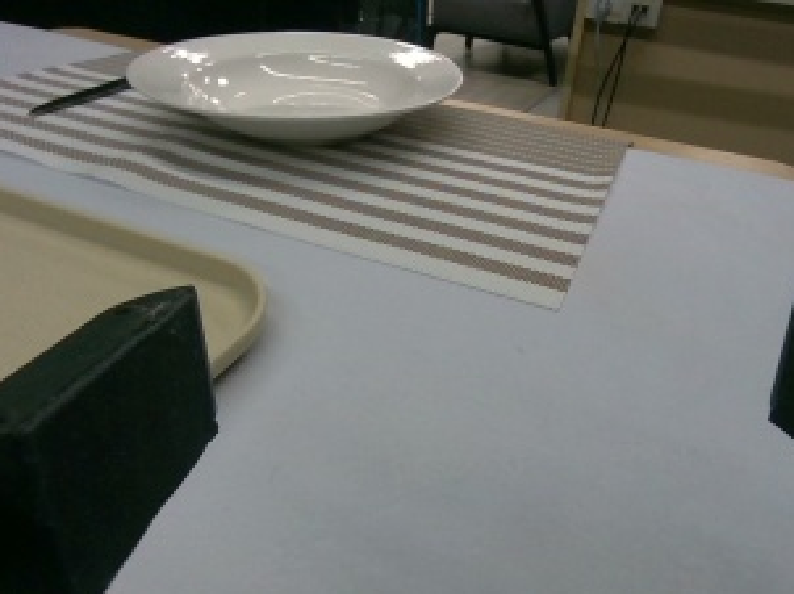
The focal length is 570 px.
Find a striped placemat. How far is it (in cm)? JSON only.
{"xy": [458, 198], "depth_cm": 31.7}
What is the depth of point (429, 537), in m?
0.151
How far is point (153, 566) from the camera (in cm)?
14.0
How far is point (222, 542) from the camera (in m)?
0.146
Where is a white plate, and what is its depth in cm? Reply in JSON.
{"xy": [287, 85], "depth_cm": 43.4}
